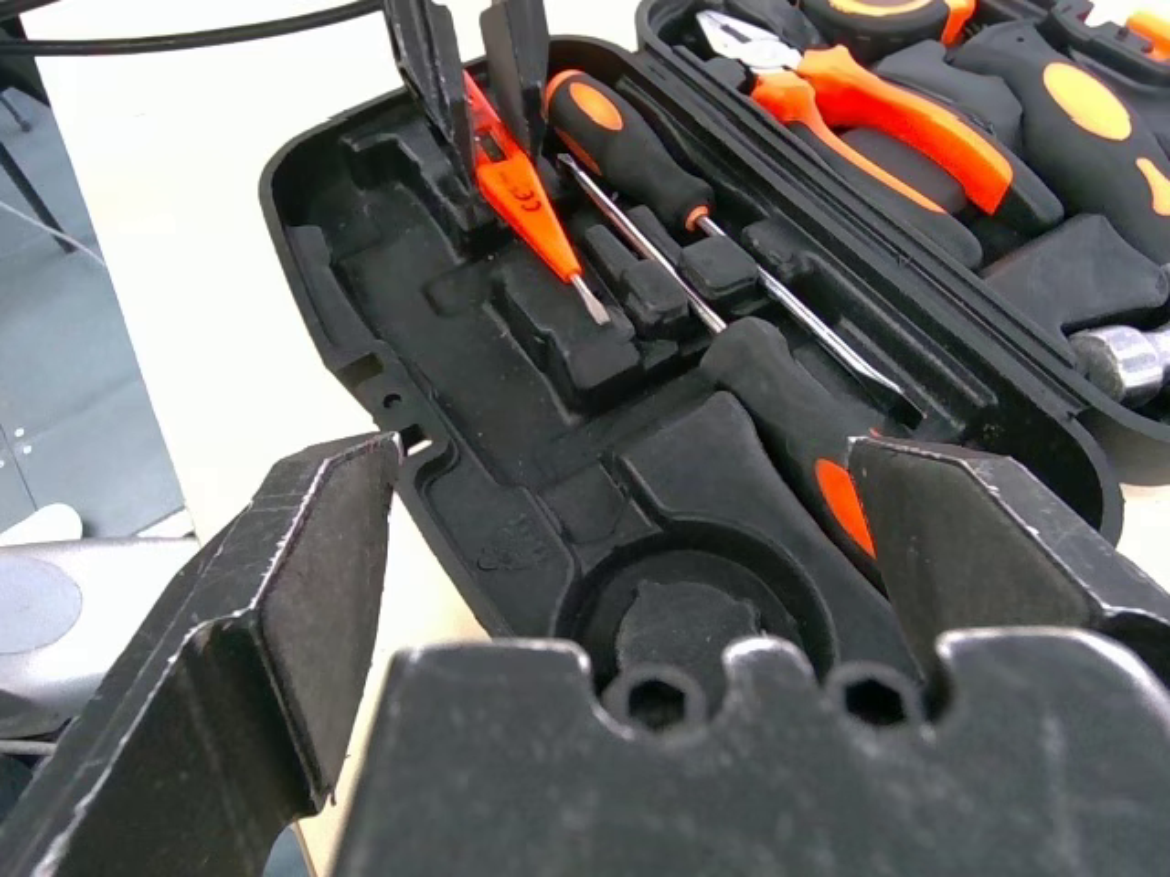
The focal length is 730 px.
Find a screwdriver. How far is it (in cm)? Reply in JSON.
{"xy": [807, 430], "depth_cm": 18.0}
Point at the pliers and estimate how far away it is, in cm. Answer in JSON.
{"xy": [818, 90], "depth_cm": 25.3}
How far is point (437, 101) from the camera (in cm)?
21.6
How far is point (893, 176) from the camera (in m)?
0.236
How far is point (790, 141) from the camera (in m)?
0.231
